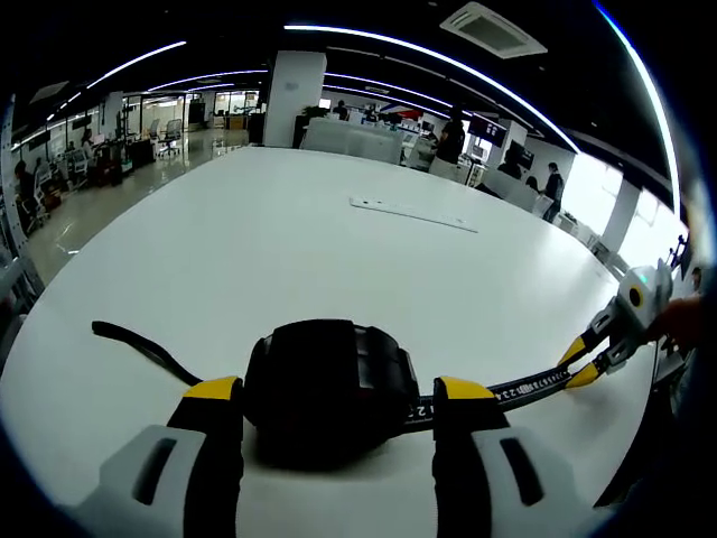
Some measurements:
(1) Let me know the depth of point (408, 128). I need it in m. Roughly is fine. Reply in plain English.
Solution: Looking through the camera, point (408, 128) is about 4.89 m away.
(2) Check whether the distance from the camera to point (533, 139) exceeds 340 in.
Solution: no
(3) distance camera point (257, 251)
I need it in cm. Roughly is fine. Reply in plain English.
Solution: Relative to the camera, point (257, 251) sits at a depth of 26 cm.
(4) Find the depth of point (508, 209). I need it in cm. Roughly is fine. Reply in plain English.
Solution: The distance between the lens and point (508, 209) is 87 cm.
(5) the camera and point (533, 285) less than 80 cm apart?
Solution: yes
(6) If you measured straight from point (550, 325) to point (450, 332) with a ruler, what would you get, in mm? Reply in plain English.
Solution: The direct distance between point (550, 325) and point (450, 332) works out to 203 mm.
